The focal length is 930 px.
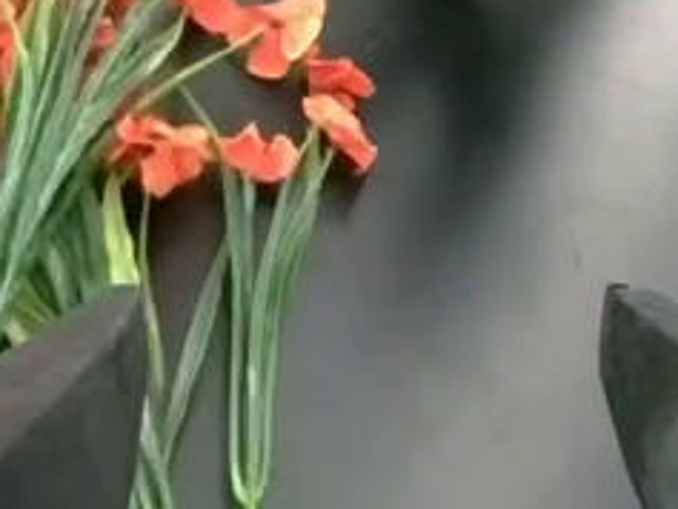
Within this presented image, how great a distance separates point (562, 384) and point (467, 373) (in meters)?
0.03

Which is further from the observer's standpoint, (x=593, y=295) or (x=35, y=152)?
(x=593, y=295)

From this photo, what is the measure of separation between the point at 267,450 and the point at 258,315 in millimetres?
39

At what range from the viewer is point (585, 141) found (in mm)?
354

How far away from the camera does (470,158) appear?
338 millimetres

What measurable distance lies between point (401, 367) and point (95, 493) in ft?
0.66

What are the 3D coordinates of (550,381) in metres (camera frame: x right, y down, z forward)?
(0.064, 0.038, 0.291)

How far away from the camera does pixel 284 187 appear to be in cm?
30.2

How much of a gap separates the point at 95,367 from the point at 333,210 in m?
0.23

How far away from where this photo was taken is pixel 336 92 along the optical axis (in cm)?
33.8

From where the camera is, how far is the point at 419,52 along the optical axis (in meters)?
0.37

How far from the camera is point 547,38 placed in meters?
0.39

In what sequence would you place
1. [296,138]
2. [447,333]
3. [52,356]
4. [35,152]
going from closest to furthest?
1. [52,356]
2. [35,152]
3. [447,333]
4. [296,138]

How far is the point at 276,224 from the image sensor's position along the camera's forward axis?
0.965ft

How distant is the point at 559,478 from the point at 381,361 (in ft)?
0.20

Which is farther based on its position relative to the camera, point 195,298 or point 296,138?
point 296,138

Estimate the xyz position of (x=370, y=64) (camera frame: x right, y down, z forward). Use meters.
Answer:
(0.012, -0.075, 0.359)

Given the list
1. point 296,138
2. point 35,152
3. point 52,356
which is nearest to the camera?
point 52,356

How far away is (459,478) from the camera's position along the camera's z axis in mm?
267

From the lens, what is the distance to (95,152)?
0.27 metres

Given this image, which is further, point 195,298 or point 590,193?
point 590,193

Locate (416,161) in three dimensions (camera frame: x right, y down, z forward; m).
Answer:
(0.027, -0.034, 0.333)

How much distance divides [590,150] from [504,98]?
0.124 ft
